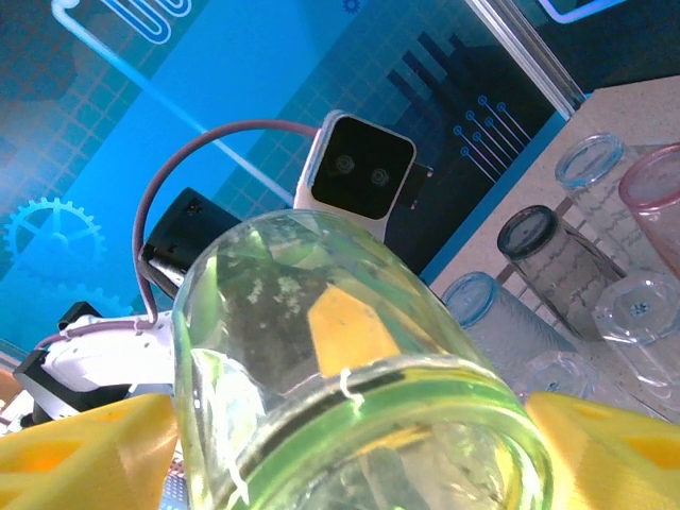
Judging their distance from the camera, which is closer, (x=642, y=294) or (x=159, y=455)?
(x=159, y=455)

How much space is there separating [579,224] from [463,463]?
1.983 feet

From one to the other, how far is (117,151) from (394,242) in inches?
20.59

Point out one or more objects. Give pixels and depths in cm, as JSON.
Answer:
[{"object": "green cup", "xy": [351, 352], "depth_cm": 6.9}]

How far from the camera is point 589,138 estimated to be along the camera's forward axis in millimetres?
397

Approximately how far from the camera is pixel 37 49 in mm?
629

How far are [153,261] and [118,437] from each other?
19.0 cm

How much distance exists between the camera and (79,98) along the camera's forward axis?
65.7 centimetres

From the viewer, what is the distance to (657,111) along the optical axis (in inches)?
23.42

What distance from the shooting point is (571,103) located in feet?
2.63

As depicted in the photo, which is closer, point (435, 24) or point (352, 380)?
point (352, 380)

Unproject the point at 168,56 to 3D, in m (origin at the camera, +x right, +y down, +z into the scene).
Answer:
(-0.281, -0.328, 0.669)

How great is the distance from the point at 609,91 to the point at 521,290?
0.42 meters

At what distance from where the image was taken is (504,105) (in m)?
0.81

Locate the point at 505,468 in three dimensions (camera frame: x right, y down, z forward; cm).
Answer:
(2.8, 3.6, 7.1)

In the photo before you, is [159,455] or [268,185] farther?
[268,185]

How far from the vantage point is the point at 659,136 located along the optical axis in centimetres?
56.3

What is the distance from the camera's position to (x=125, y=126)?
681 millimetres
